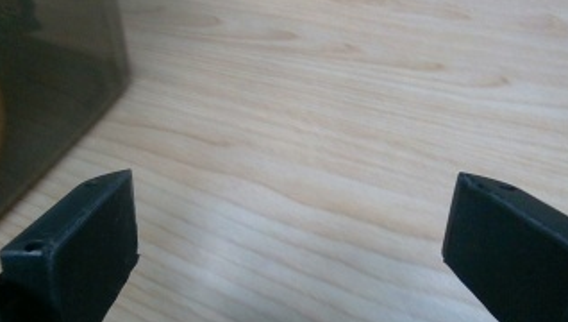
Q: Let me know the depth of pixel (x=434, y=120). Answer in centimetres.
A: 19.4 centimetres
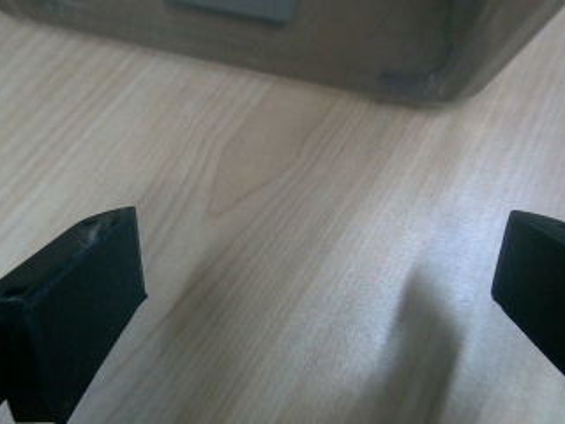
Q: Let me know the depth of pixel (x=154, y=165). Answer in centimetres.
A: 12.9 centimetres
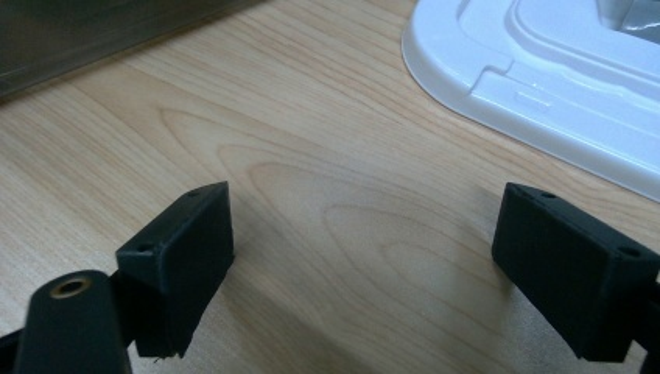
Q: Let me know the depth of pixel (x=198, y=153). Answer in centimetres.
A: 12.0 centimetres
